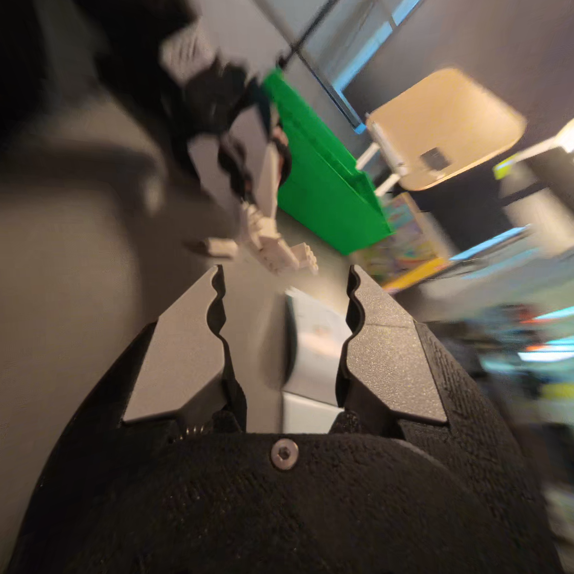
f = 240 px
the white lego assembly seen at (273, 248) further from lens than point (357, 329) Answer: Yep
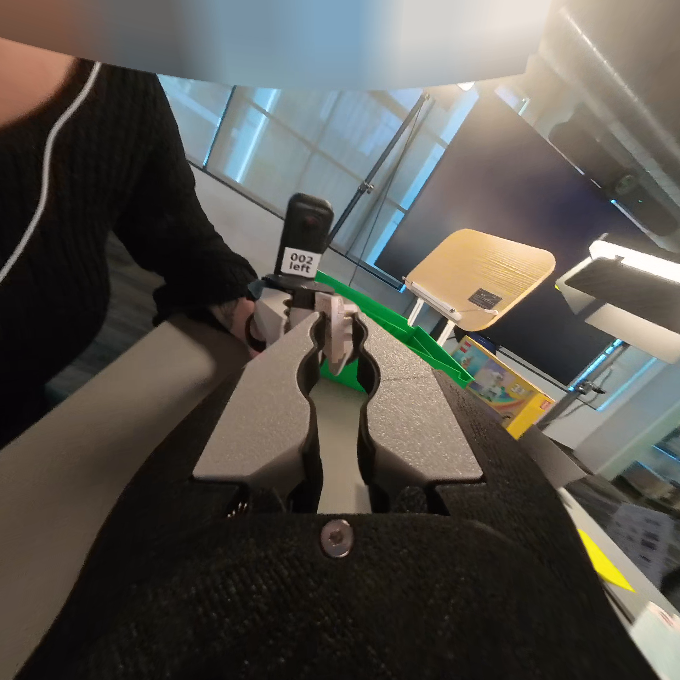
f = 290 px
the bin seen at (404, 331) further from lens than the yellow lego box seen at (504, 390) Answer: Yep
